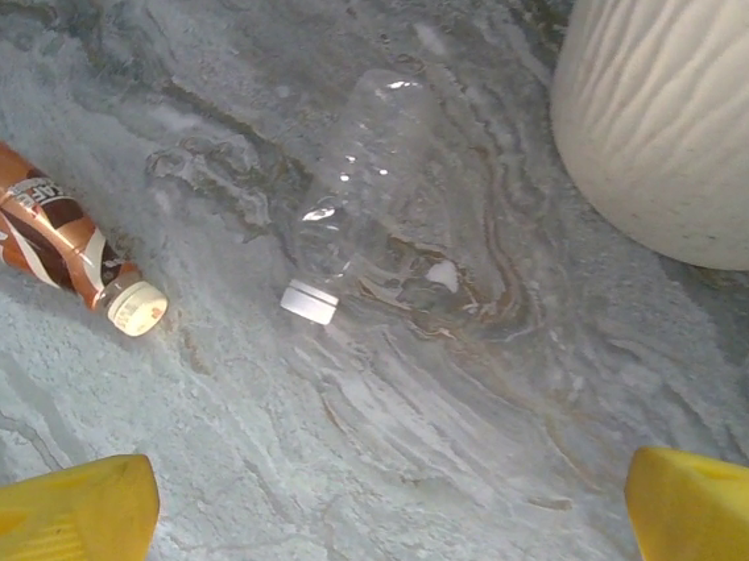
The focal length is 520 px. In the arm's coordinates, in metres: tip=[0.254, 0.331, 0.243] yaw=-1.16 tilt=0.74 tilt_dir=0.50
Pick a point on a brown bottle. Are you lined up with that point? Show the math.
Brown bottle: pixel (25, 221)
Where the gripper would land if it went straight down: (423, 451)
Gap right in the image ≈ -0.227 m
Gap up in the image ≈ 0.133 m
Image right, in the arm's axes = (cos(yaw), sin(yaw)) = (cos(-1.16), sin(-1.16)) = (0.399, -0.917)
Image up, in the arm's axes = (-sin(yaw), cos(yaw)) = (0.917, 0.399)
Move = gap right * image right + gap up * image up = -0.227 * (0.399, -0.917) + 0.133 * (0.917, 0.399) = (0.031, 0.261) m
Target = tip + move = (0.254, 0.331) + (0.031, 0.261) = (0.285, 0.592) m
Distance to move = sqrt(0.031^2 + 0.261^2) = 0.263 m
Lined up (within 0.02 m)? 0.263 >= 0.02, so no
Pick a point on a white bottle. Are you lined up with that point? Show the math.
White bottle: pixel (375, 150)
Where the gripper would land if it went straight down: (423, 451)
Gap right in the image ≈ -0.026 m
Gap up in the image ≈ 0.199 m
Image right, in the arm's axes = (cos(yaw), sin(yaw)) = (cos(-1.16), sin(-1.16)) = (0.399, -0.917)
Image up, in the arm's axes = (-sin(yaw), cos(yaw)) = (0.917, 0.399)
Move = gap right * image right + gap up * image up = -0.026 * (0.399, -0.917) + 0.199 * (0.917, 0.399) = (0.172, 0.103) m
Target = tip + move = (0.254, 0.331) + (0.172, 0.103) = (0.426, 0.434) m
Distance to move = sqrt(0.172^2 + 0.103^2) = 0.200 m
Lined up (within 0.02 m)? 0.200 >= 0.02, so no
